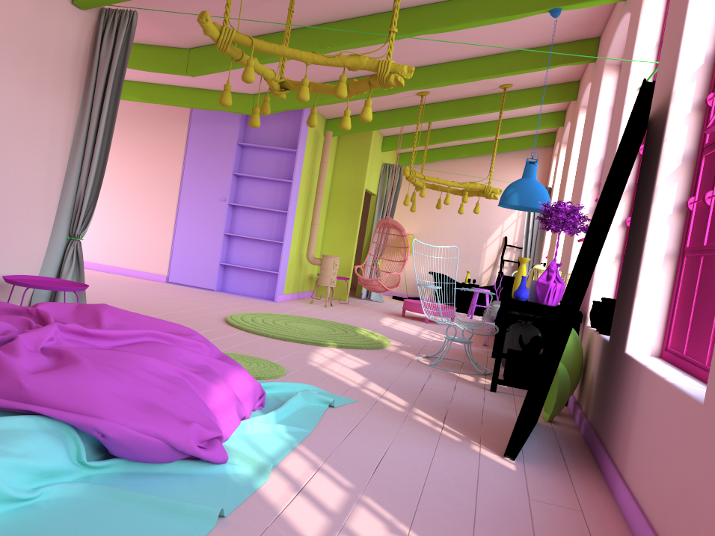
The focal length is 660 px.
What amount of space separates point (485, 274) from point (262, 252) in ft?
20.4

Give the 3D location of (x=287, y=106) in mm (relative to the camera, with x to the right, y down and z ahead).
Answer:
(-973, -2244, 9252)

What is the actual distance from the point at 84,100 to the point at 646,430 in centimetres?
504

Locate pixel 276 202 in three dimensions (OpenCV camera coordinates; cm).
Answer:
(-127, -102, 1038)

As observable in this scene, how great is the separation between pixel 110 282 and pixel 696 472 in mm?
8535

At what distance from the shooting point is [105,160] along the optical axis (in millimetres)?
5756

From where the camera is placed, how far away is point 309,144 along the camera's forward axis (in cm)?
1054

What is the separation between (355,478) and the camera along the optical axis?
311cm

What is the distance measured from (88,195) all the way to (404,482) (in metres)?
3.93

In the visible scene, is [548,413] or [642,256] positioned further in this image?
[548,413]

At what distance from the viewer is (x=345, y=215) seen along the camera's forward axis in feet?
39.9

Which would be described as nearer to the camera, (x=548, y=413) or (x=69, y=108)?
(x=548, y=413)

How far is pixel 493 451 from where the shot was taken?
391 centimetres

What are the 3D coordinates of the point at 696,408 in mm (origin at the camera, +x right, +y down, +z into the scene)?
(1271, 527, 2489)

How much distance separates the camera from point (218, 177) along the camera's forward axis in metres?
10.3

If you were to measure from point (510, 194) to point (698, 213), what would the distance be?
2.95m

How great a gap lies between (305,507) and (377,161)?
10684 mm

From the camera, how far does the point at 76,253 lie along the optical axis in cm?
575

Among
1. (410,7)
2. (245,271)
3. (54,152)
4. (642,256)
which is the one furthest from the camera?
(245,271)

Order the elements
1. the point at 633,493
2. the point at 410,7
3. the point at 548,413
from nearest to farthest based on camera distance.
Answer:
the point at 633,493, the point at 548,413, the point at 410,7

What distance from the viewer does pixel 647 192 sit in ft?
13.2

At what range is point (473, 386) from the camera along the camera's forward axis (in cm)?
587

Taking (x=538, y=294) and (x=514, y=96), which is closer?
(x=538, y=294)
